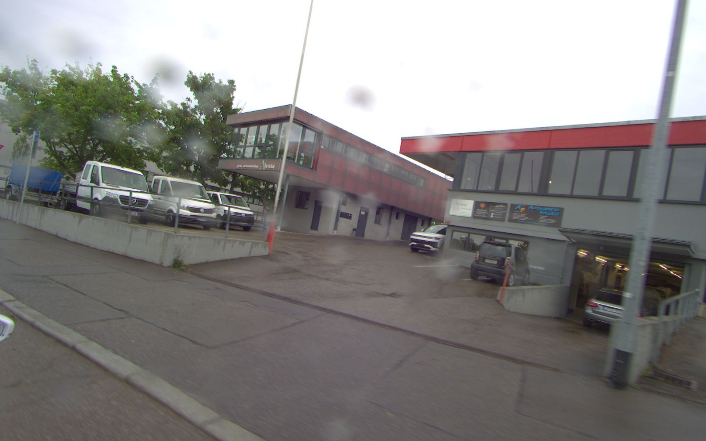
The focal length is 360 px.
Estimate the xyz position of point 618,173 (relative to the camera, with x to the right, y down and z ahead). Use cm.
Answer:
(1283, -265, 1767)

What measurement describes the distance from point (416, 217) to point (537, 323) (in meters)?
22.5

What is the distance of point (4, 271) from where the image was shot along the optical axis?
6.11 metres

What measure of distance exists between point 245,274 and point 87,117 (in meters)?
15.5

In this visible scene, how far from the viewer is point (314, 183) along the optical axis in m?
23.4

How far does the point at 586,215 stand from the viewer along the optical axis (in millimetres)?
14272

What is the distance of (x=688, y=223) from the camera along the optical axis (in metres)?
12.1

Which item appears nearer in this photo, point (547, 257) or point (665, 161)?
point (665, 161)

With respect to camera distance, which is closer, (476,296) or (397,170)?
(476,296)

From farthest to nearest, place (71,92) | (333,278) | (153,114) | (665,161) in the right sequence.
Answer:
(153,114) → (71,92) → (333,278) → (665,161)

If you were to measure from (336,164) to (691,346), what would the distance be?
63.6ft

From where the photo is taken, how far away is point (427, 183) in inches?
1228

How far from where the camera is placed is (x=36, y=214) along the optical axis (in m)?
12.1

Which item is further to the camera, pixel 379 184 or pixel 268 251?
pixel 379 184

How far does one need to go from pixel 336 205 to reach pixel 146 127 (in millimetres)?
11956

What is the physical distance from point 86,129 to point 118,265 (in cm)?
1668

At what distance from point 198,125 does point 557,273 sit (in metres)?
24.3

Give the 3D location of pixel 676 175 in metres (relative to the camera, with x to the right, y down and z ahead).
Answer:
(14.20, -2.32, 16.03)

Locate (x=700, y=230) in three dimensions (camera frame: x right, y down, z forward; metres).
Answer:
(11.36, 0.02, 11.91)

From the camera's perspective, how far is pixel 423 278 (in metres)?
12.3

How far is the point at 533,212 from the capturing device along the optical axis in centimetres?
1565

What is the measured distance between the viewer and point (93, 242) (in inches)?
383

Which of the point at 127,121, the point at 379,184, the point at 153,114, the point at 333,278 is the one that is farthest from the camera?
the point at 379,184
